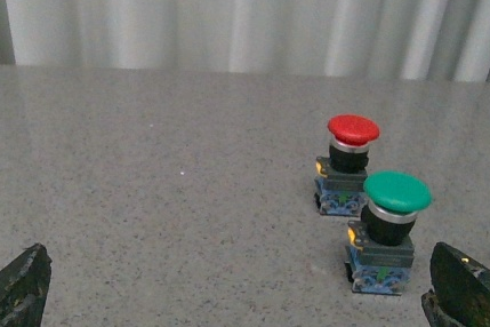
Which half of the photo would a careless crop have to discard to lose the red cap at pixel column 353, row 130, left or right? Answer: right
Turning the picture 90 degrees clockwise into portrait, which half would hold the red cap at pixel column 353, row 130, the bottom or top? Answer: bottom
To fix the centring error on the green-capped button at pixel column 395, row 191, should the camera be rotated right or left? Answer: right
